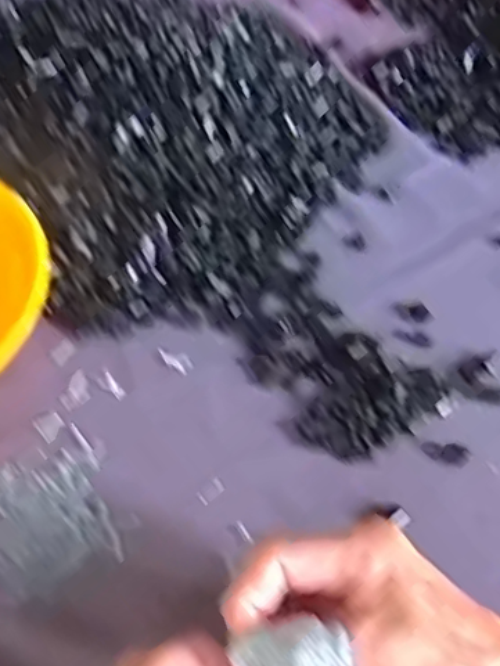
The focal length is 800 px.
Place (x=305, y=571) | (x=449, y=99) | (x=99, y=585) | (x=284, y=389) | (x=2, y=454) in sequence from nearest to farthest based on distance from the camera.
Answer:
(x=305, y=571) → (x=99, y=585) → (x=2, y=454) → (x=284, y=389) → (x=449, y=99)

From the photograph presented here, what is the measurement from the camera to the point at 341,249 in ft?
1.859

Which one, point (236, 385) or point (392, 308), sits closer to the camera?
point (236, 385)

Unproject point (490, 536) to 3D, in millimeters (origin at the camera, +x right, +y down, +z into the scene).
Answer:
(127, 108, 427)

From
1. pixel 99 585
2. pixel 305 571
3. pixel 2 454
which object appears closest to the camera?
pixel 305 571

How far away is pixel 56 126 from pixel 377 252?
0.239 metres

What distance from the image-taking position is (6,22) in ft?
1.964

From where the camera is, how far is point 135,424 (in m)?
0.462

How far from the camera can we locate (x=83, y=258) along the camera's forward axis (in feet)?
1.717

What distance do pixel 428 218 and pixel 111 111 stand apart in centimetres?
24.0

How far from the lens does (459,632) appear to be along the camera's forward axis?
0.305m

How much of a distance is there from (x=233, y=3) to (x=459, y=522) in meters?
0.537

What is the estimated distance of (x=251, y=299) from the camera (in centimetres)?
52.7

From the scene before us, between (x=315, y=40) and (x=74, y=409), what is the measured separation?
0.443m

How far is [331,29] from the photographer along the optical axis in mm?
765

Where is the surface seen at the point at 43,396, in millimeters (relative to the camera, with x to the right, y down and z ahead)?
(-123, 38, 467)

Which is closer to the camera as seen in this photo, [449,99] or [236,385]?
[236,385]

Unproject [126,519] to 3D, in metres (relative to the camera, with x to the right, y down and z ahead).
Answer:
(-0.066, 0.100, 0.420)

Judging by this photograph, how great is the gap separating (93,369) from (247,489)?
12.5 cm

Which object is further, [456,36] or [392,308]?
[456,36]

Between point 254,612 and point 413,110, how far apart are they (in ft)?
1.615

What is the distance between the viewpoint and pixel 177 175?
55.1 cm

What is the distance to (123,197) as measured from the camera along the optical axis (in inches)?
21.16
